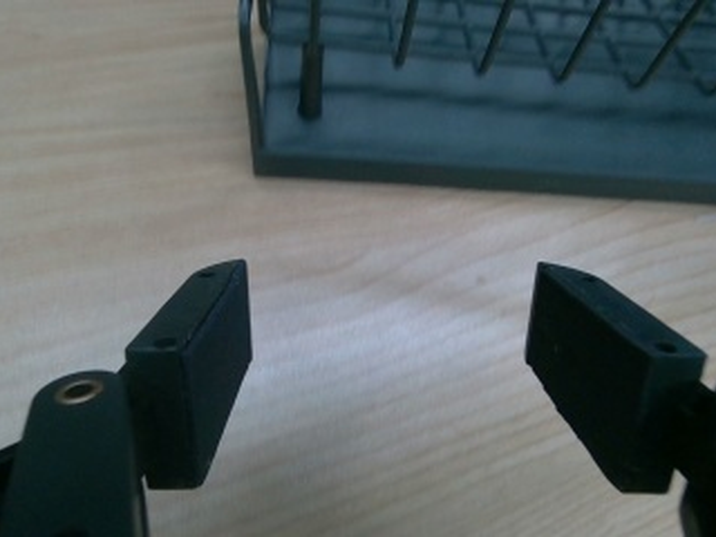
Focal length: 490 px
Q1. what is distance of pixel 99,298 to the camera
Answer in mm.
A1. 153 mm

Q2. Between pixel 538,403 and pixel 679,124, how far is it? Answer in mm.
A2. 137 mm

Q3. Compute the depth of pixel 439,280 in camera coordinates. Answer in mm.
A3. 174 mm

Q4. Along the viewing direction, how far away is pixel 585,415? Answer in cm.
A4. 8.4 cm

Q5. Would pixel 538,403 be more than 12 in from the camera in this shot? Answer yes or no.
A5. no

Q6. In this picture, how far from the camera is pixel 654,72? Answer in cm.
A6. 19.4 cm

